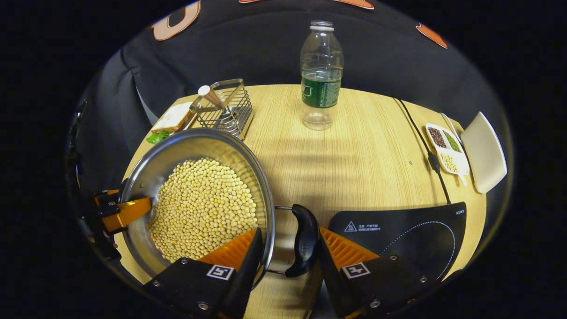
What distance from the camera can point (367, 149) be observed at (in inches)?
9.93

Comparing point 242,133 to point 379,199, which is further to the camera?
point 242,133

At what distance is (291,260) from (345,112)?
34.5 centimetres

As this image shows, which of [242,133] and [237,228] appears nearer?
[237,228]

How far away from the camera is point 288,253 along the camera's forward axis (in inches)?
6.53

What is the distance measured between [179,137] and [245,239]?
19.1 centimetres

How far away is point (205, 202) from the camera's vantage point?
195 millimetres

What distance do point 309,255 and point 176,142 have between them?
24.5 centimetres

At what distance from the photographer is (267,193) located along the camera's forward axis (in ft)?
0.442

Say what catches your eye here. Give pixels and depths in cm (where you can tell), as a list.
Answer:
- plastic bottle [321,73]: 17.4 cm
- steel pot [171,153]: 20.1 cm
- white plate [483,151]
- black induction cooktop [406,232]
- wire basket [223,109]
- cable [428,148]

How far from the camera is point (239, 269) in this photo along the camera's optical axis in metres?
0.070

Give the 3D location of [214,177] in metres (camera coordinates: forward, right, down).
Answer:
(0.216, -0.109, 0.031)

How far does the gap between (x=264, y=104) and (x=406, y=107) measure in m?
0.433

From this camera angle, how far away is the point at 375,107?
0.317 metres

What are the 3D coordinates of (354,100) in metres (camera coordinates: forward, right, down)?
(0.338, 0.186, -0.182)

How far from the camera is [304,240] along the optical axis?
0.113 meters

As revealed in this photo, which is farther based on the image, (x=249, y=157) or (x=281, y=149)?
(x=281, y=149)

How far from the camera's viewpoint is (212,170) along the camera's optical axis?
0.725 ft
